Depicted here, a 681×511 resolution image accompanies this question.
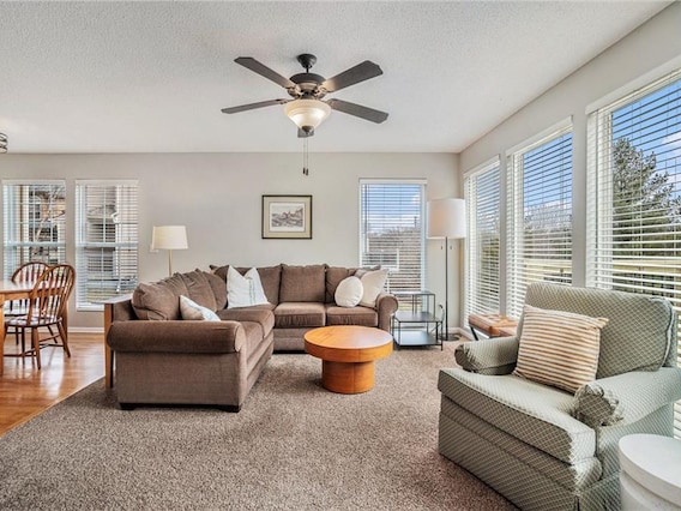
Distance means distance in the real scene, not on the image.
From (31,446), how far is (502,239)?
4275 millimetres

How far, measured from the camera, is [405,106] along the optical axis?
3.39m

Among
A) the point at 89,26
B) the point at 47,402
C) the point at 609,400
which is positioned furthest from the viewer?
the point at 47,402

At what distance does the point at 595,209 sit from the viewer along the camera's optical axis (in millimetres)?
2663

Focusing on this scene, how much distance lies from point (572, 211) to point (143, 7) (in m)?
3.24

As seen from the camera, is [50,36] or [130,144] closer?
[50,36]

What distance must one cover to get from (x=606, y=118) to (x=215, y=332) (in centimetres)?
312

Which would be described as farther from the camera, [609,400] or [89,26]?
[89,26]

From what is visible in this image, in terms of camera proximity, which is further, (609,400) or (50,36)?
(50,36)

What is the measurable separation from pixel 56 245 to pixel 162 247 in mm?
2052

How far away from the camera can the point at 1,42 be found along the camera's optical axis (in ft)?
7.32

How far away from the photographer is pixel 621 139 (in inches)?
96.2

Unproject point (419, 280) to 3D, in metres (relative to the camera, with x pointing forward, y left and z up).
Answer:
(5.19, -1.12, -0.35)

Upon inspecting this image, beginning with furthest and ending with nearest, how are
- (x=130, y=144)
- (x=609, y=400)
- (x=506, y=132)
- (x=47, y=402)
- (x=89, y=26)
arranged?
(x=130, y=144)
(x=506, y=132)
(x=47, y=402)
(x=89, y=26)
(x=609, y=400)

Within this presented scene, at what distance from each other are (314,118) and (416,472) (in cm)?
222

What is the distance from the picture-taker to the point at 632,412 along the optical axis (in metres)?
1.53

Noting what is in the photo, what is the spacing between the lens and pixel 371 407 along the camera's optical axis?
2.68 meters

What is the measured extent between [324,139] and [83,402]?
361 cm

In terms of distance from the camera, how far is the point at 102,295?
16.4 ft

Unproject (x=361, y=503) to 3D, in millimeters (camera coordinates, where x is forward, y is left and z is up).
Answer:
(1662, -94, -1152)

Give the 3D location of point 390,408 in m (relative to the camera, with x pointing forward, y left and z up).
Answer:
(2.66, -0.36, -1.14)

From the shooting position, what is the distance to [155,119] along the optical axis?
11.9 feet

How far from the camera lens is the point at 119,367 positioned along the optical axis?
2491mm
